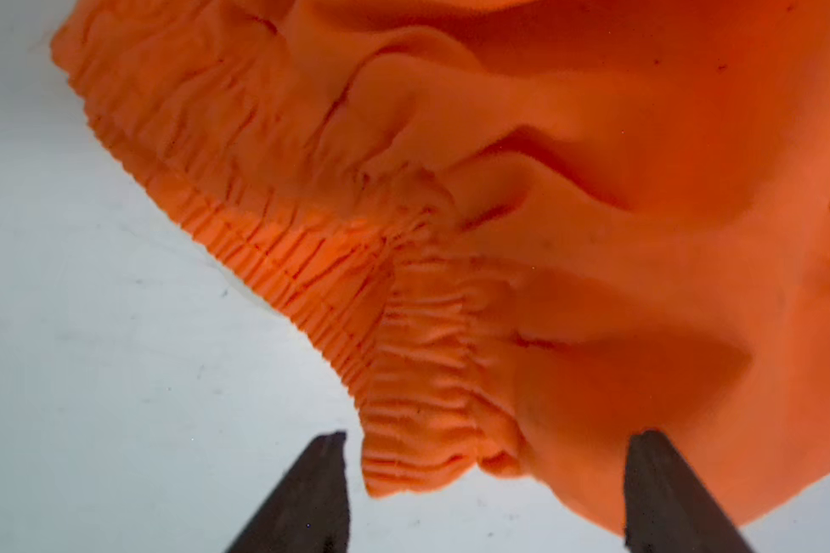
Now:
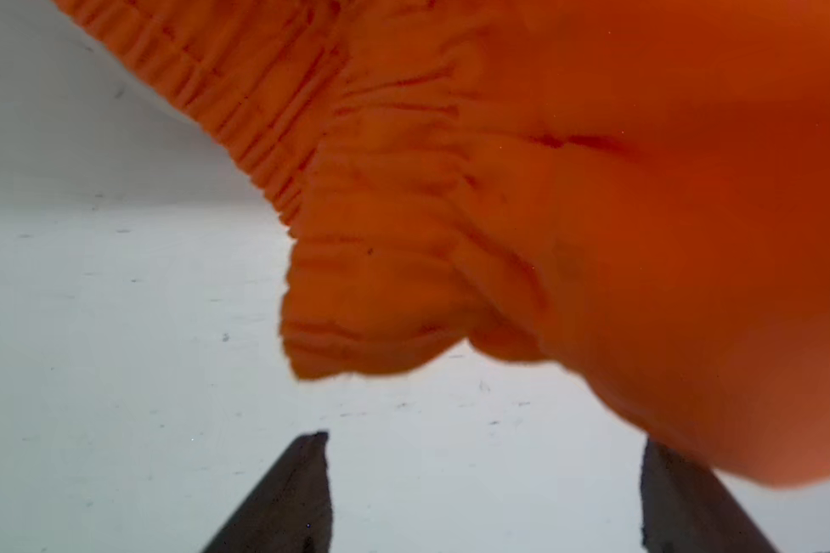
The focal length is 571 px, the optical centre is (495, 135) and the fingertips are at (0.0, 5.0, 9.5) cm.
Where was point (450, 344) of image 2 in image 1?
[466, 468]
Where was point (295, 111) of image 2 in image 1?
[354, 308]
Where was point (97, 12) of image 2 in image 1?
[230, 251]
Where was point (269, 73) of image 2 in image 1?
[339, 284]
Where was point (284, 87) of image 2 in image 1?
[348, 292]
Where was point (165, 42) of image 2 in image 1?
[274, 269]
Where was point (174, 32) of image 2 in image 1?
[281, 263]
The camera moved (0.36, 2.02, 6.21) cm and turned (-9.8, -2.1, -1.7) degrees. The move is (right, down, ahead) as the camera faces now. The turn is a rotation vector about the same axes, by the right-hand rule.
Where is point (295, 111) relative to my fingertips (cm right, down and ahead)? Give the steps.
Match in image 1: (354, 308)
Lens distortion: small, but non-square pixels can throw off triangulation
Depth ≈ 10.5 cm
Right of the camera = (x - centre x) · depth / focal length = (295 - 495) · 10.5 / 571 = -3.7 cm
Down from the camera = (y - centre y) · depth / focal length = (111 - 135) · 10.5 / 571 = -0.4 cm
From the fingertips = (right, down, depth) - fingertips = (-3.7, -0.4, 10.5) - (0.0, 5.0, 9.5) = (-3.7, -5.4, 1.0) cm
Between the fingers? no
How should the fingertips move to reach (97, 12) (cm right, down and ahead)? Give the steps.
Match in image 1: (230, 251)
Lens distortion: small
Without the rotation = (230, 251) rotated by (9.8, 2.1, 1.7) degrees = (258, 143)
Disparity in x = 258 - 97 = 161 px
Pixels from centre = 258 - 495 = -237 px
Depth = (focal length · move right - pixels from centre · move ahead) / disparity = (571 · 0.36 - (-237) · 6.21) / 161 = (205.56 - (-1471.77)) / 161 = 1677.33 / 161 = 10.4 cm
Right of the camera = (x - centre x) · depth / focal length = (97 - 495) · 10.4 / 571 = -7.2 cm
Down from the camera = (y - centre y) · depth / focal length = (12 - 135) · 10.4 / 571 = -2.2 cm
From the fingertips = (right, down, depth) - fingertips = (-7.2, -2.2, 10.4) - (0.0, 5.0, 9.5) = (-7.2, -7.2, 0.9) cm
Between the fingers? no
